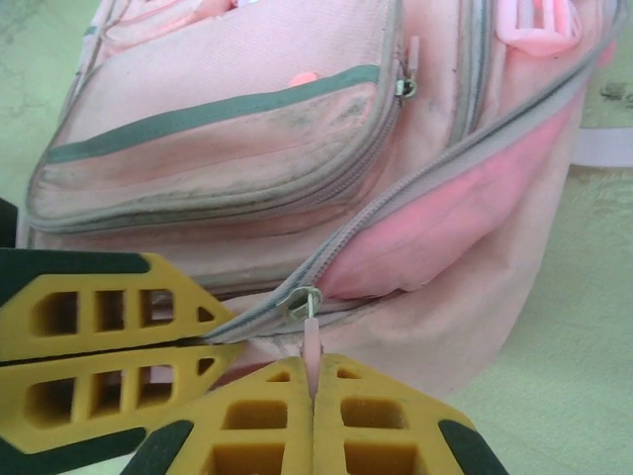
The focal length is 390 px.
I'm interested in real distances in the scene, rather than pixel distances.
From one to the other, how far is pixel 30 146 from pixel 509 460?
510 millimetres

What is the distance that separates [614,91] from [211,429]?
0.266m

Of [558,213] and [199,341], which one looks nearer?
[199,341]

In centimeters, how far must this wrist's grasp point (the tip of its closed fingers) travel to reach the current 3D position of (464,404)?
13.1

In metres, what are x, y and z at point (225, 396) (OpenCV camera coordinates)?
(-0.018, 0.030, 0.072)

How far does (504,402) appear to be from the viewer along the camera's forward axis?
0.186 m

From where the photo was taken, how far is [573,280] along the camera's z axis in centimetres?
19.5

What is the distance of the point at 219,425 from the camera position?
6.3 centimetres

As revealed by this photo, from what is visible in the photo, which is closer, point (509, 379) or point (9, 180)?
point (509, 379)

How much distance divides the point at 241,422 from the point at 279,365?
15mm

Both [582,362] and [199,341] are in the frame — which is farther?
[582,362]

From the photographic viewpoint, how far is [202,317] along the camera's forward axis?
11.0 centimetres

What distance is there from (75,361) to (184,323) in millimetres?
26

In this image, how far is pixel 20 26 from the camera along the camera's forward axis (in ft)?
1.736

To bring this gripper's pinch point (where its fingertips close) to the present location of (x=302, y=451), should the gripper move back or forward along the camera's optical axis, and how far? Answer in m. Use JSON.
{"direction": "back", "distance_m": 0.037}

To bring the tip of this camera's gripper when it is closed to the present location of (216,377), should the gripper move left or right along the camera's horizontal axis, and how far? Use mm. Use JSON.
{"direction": "left", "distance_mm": 29}

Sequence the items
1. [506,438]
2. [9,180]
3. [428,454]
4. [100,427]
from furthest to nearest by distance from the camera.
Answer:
[9,180]
[506,438]
[100,427]
[428,454]

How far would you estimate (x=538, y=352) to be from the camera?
0.619ft

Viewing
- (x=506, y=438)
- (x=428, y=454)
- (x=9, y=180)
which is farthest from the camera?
(x=9, y=180)

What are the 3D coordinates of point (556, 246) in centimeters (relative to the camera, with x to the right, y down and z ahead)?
(12.6, 0.6, 20.3)

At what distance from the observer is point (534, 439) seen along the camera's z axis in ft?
0.581

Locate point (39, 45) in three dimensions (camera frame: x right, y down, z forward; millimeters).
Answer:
(-359, -246, 492)

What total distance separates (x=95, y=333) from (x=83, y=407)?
0.016 meters

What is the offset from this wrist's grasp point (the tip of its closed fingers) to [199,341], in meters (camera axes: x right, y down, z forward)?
(-0.034, -0.006, 0.013)

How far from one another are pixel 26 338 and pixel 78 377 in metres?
0.014

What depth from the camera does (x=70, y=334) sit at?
89mm

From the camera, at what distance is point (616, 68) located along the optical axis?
220 millimetres
